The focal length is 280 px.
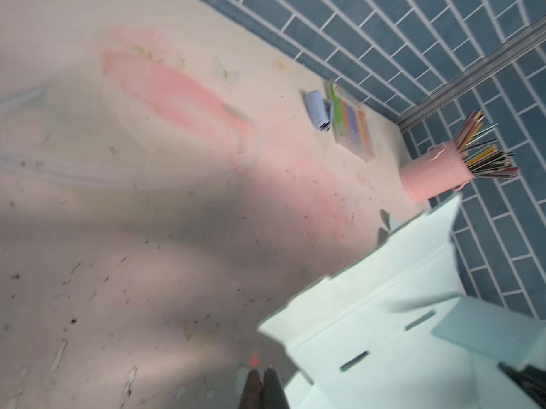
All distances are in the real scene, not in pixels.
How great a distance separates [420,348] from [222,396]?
0.487ft

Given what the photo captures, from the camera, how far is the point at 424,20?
0.584 metres

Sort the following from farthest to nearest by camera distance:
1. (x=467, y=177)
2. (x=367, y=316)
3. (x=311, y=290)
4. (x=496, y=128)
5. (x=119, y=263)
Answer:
(x=496, y=128) > (x=467, y=177) > (x=119, y=263) > (x=367, y=316) > (x=311, y=290)

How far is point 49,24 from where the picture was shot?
0.812ft

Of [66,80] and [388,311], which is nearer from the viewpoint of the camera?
[388,311]

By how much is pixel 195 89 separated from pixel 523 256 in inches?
29.48

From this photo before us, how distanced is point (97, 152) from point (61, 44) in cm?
10.4

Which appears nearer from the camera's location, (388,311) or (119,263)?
(388,311)

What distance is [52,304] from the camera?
0.549 ft

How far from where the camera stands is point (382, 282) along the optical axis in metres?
0.137

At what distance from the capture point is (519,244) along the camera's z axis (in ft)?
2.117

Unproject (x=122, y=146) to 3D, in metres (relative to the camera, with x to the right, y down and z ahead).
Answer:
(-0.134, -0.047, 0.243)

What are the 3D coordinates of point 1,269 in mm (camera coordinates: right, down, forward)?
(-164, 37, 159)

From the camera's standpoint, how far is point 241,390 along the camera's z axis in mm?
222

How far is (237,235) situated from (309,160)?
199 mm

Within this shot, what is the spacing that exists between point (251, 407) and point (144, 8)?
1.320 feet

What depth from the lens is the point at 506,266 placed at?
655mm

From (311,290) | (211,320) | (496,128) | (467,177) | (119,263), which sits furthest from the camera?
(496,128)

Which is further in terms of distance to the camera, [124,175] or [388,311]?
[124,175]

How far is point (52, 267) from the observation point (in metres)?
0.176

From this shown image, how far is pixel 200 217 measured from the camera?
0.265m

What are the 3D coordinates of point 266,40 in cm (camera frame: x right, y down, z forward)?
(-1.4, -28.5, 54.0)

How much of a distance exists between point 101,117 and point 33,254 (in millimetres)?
123
